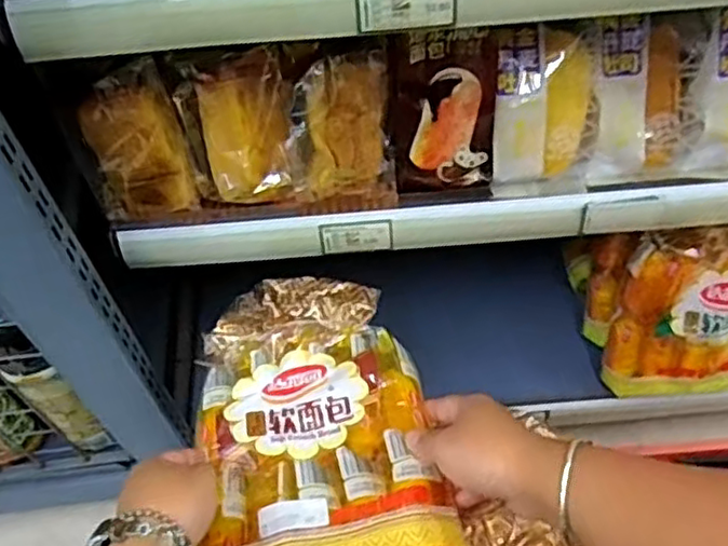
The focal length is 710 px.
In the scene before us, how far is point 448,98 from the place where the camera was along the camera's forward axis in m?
0.560

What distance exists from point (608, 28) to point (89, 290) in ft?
1.495

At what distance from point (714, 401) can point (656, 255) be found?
252mm

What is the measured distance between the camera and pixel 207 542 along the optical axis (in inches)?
19.11

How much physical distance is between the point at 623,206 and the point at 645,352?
0.767 ft

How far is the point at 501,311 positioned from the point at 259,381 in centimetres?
40.2

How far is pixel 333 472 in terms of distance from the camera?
0.513 metres

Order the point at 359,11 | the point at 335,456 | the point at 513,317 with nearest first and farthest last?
1. the point at 359,11
2. the point at 335,456
3. the point at 513,317

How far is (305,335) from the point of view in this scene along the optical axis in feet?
1.944

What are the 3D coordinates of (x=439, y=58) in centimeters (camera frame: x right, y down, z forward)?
(5.7, -16.4, 54.1)

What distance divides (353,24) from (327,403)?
0.896 ft

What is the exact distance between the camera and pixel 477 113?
22.09 inches

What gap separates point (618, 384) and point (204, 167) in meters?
0.516

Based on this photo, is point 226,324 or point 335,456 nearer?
point 335,456

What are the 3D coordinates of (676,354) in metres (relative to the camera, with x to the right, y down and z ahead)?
(0.342, 0.089, 0.772)

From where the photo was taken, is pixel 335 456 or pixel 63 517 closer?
pixel 335 456

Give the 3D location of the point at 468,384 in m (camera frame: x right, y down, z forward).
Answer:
(0.120, 0.129, 0.815)

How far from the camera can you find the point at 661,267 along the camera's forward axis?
0.696m

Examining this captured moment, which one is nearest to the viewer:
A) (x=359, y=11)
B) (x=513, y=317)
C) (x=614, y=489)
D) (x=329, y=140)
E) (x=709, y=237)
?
(x=614, y=489)

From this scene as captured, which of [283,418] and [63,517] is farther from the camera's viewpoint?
[63,517]

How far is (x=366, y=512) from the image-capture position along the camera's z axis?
48.4 centimetres

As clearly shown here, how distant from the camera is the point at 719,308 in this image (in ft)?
2.327

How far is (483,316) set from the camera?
0.864m
